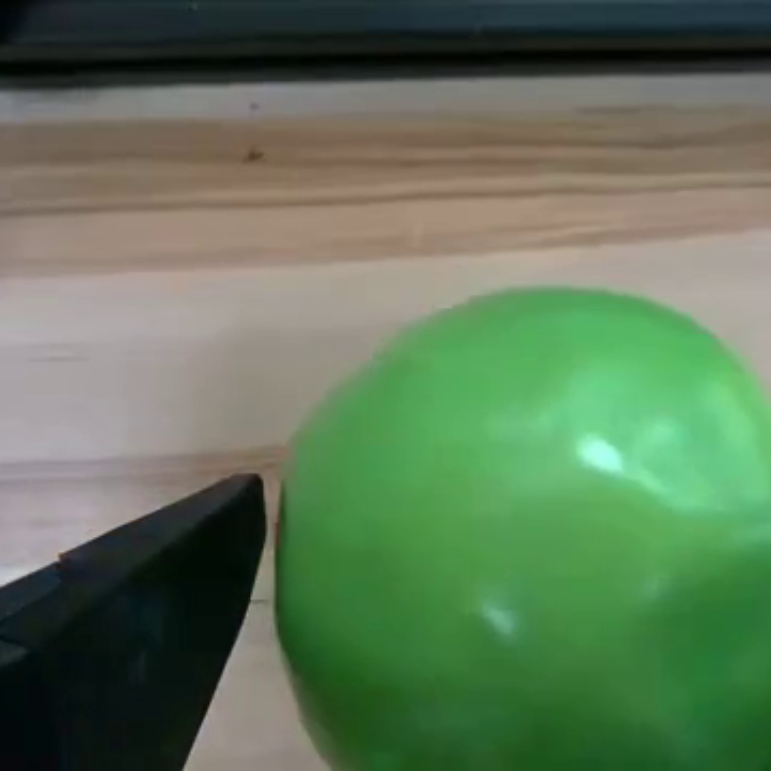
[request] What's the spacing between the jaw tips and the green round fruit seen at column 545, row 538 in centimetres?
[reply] 3.5
